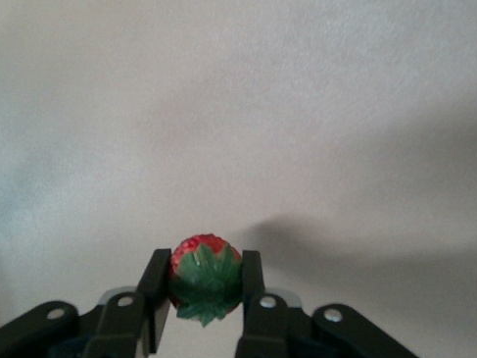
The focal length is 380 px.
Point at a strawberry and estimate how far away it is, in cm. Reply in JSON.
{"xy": [206, 265], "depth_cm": 13.8}
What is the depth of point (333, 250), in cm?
16.8
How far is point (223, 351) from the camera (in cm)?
20.4
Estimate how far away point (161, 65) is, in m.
0.200
